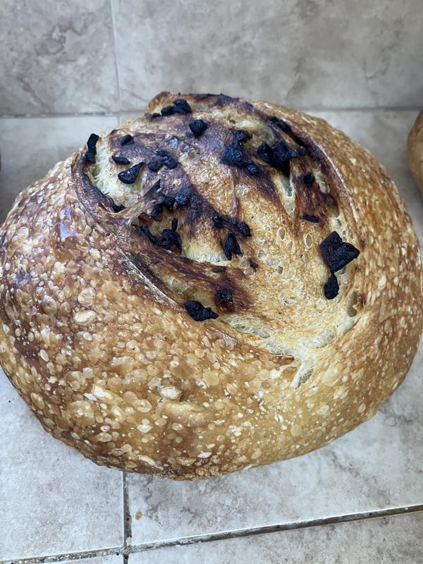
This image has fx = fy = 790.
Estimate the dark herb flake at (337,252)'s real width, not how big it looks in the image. 1.6 cm.
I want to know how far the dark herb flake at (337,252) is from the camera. 43.6 cm.
